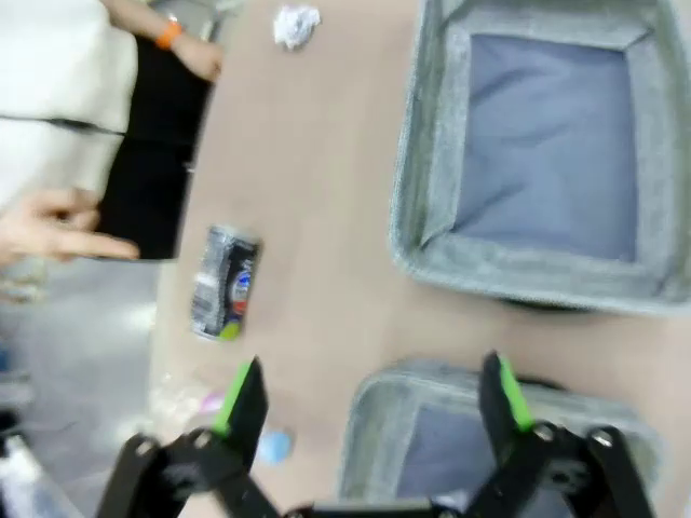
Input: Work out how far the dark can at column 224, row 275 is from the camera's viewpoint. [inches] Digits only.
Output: 14.1
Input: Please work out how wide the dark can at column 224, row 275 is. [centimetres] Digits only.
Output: 5.6
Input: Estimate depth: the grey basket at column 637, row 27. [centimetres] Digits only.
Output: 23.9
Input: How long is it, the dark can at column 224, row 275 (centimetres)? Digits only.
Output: 10.6
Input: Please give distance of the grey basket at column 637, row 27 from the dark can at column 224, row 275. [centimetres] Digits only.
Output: 46.3
